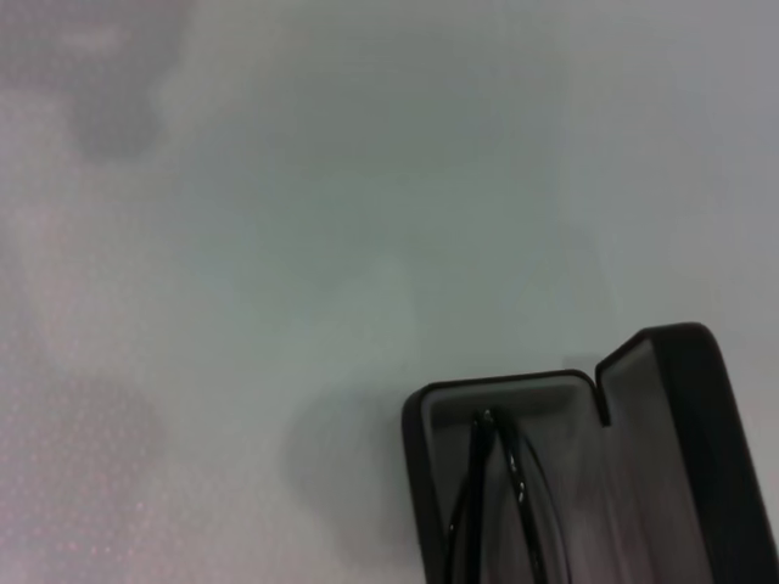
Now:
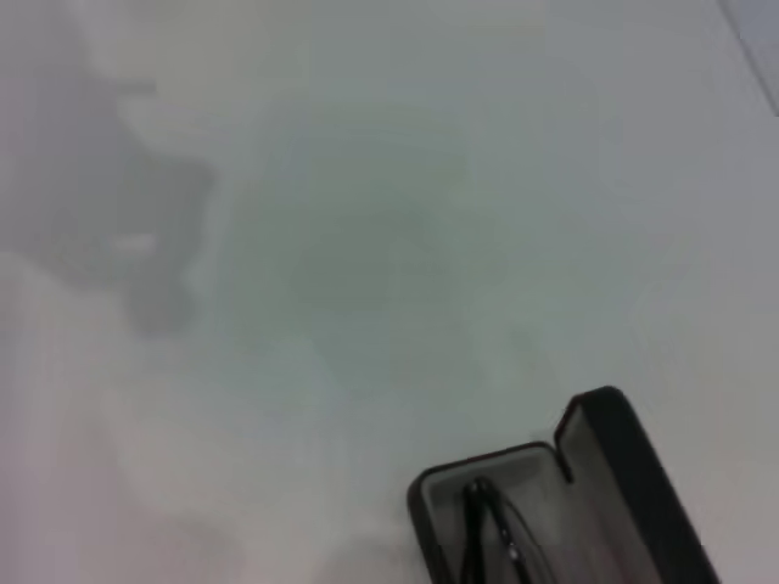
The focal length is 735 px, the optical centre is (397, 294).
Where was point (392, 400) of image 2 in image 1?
[404, 308]
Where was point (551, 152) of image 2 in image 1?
[647, 31]
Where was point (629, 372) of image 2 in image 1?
[691, 315]
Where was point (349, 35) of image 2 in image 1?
out of view
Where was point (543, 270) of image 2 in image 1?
[612, 176]
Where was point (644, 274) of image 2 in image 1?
[729, 199]
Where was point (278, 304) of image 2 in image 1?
[281, 167]
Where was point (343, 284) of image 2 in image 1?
[366, 154]
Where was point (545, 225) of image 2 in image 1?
[624, 121]
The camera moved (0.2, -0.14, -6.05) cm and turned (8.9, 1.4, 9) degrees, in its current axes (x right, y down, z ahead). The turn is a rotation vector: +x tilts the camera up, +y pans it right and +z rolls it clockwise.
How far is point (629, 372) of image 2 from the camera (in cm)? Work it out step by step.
Same point in image 1: (691, 315)
Lens distortion: small
Without the rotation = (691, 315) rotated by (-8.9, -1.4, -9) degrees = (682, 384)
Parallax in x = 682 - 629 = 53 px
Pixels from centre = 682 - 397 = 285 px
Depth = (focal length * move right - pixels from centre * move ahead) / parallax = (735 * 0.2 - 285 * (-6.05)) / 53 = (147 - (-1724.25)) / 53 = 1871.25 / 53 = 35.3 cm
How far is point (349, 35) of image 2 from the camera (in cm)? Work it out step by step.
Same point in image 1: out of view, so can't triangulate
Depth ~ 40.3 cm
